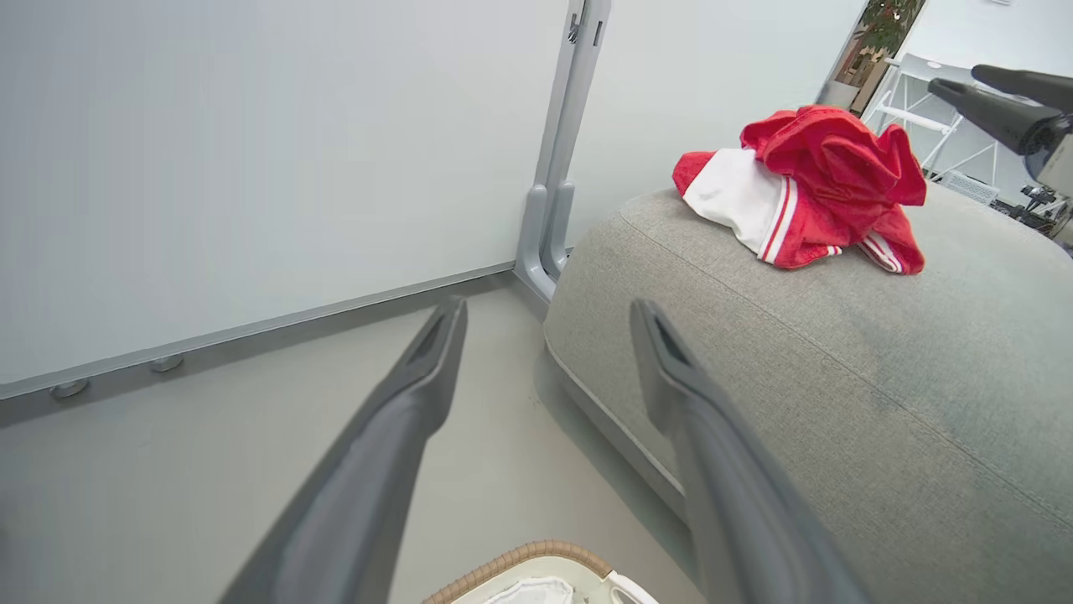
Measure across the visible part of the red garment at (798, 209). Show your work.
True span ≈ 15.3 cm
Opposite edges: (796, 266), (804, 107)
Span in the image = √((804 − 796)² + (266 − 107)²) = 159 px
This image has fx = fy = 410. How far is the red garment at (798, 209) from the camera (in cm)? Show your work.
Depth = focal length × true span ÷ span in the image = 410 × 15.3 ÷ 159 = 39.5 cm
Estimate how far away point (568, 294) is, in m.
0.504
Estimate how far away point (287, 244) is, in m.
0.505
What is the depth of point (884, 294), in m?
0.357
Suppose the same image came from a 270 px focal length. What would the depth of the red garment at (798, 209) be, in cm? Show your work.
Depth = focal length × true span ÷ span in the image = 270 × 15.3 ÷ 159 = 26.0 cm
